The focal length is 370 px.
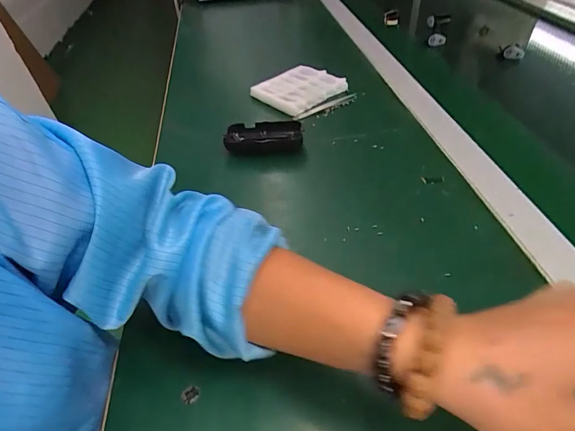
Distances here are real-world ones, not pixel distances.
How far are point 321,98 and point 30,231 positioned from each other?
1.585ft

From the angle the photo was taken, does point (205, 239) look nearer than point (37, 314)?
No

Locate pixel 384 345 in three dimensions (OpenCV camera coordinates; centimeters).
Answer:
(5.1, 6.9, 19.7)

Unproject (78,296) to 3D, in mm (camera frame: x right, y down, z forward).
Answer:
(-131, 51, 233)

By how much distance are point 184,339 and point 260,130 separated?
316mm

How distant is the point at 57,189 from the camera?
209mm

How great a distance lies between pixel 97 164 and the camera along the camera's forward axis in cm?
23.1

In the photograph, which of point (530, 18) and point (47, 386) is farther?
point (530, 18)

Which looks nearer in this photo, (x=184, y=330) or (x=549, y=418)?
(x=549, y=418)

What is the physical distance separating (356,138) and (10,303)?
0.44 meters

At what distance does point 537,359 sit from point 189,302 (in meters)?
0.20

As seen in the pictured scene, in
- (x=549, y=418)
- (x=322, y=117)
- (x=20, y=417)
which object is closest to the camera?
(x=549, y=418)

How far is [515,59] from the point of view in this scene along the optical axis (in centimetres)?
67.0

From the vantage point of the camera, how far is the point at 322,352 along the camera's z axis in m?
0.24

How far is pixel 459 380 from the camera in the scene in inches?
7.19

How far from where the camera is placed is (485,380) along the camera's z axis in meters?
0.18

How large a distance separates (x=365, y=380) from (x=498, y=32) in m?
1.00

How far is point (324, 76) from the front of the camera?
628 millimetres

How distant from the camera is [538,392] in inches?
6.85

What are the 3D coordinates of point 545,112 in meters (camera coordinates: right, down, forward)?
(0.419, -0.168, 0.603)

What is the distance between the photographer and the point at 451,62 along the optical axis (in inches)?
40.11

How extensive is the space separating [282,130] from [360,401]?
364mm

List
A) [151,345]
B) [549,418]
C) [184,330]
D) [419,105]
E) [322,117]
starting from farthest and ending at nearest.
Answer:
[419,105]
[322,117]
[151,345]
[184,330]
[549,418]
